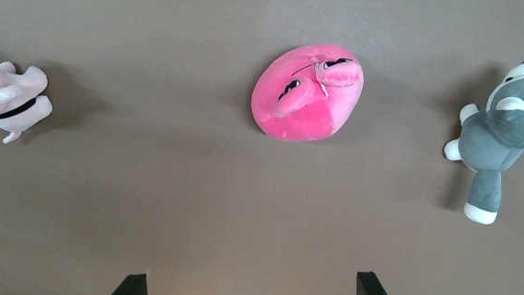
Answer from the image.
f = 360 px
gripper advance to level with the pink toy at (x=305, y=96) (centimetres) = 31.3
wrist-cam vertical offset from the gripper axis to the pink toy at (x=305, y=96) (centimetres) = up 9.3
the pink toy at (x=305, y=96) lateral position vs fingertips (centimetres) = right 5.2
